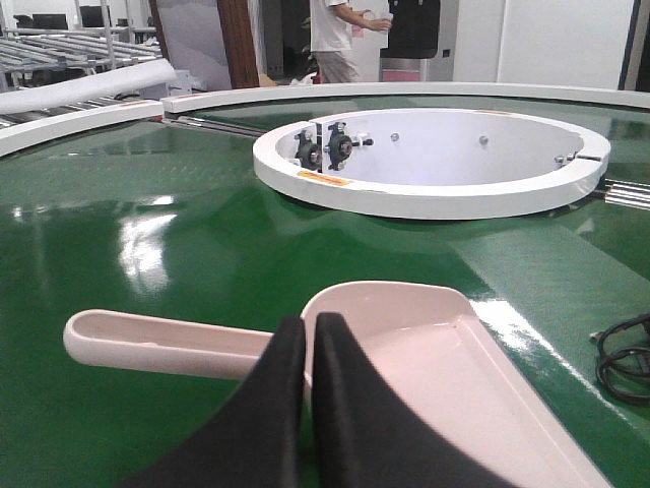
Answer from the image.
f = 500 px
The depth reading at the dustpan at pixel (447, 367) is 36.4 centimeters.
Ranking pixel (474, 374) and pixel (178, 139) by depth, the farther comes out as pixel (178, 139).
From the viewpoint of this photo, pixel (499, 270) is 50.9 centimeters away.
